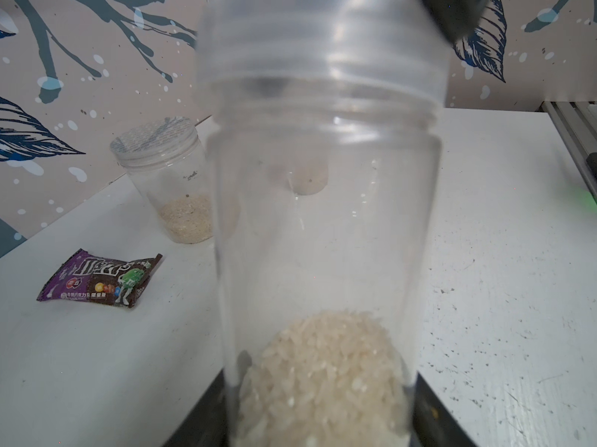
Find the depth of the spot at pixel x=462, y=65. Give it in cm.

~48 centimeters

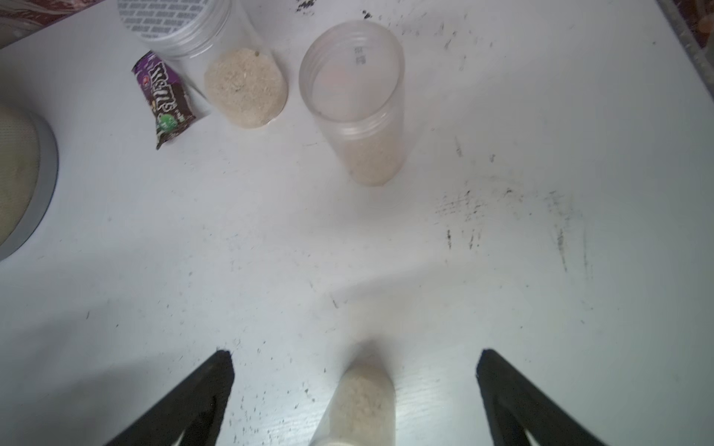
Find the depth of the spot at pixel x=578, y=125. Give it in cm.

~24 centimeters

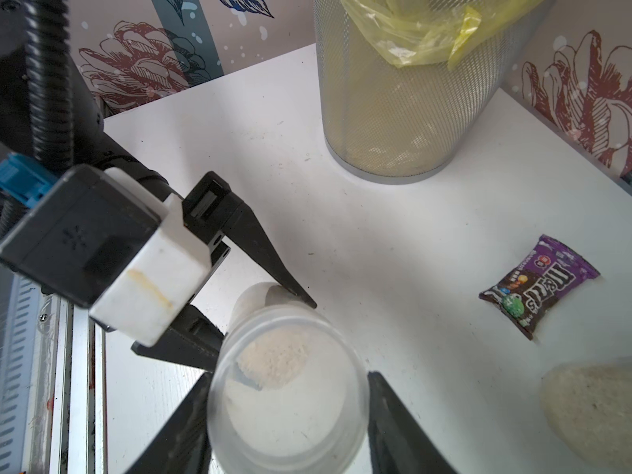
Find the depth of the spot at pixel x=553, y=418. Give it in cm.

~27 centimeters

